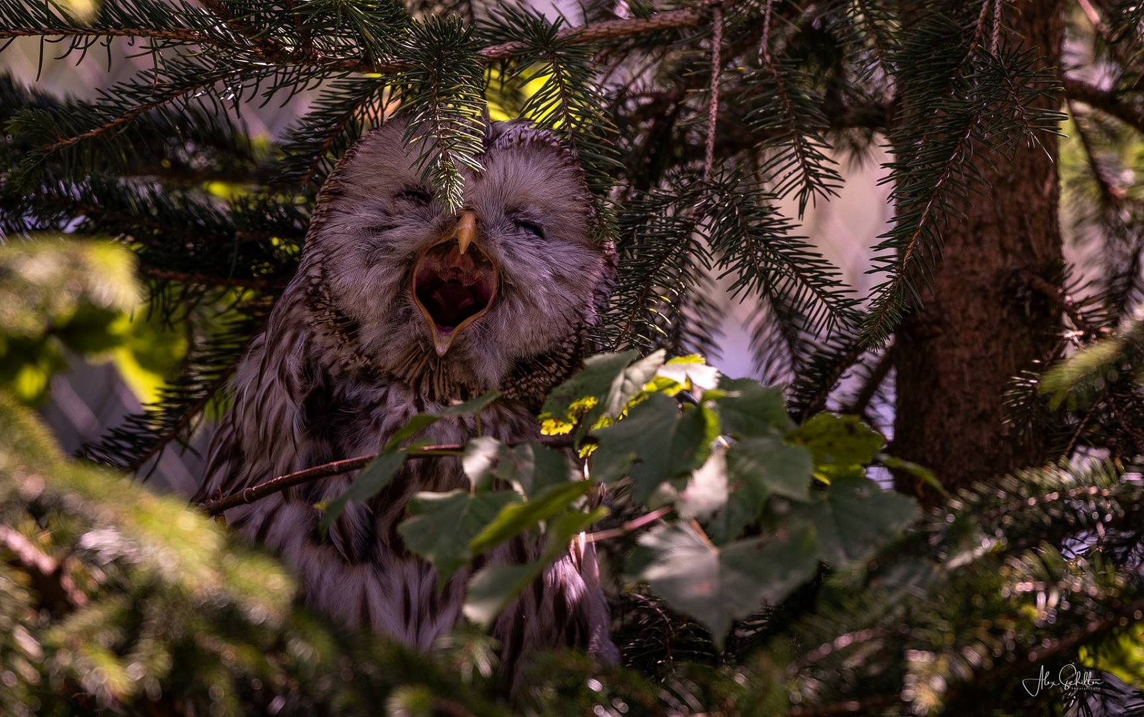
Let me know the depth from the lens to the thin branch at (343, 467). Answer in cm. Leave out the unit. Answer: 57.3
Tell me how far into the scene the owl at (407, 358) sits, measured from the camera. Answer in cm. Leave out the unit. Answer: 73.5
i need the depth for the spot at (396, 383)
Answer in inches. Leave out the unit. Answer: 29.0
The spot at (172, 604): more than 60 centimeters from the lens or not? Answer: no
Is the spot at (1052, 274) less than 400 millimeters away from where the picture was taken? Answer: no
